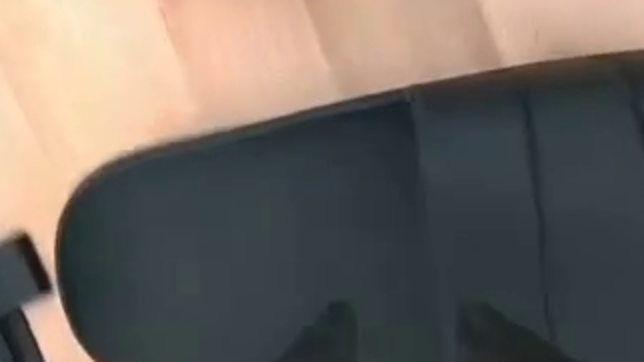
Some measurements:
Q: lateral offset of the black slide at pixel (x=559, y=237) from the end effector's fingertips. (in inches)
right 1.4
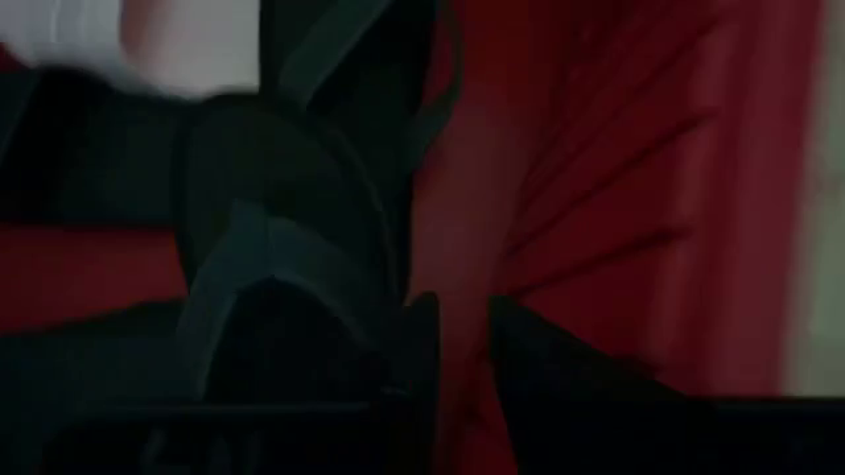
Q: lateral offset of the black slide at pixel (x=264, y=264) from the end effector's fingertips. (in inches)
left 2.8
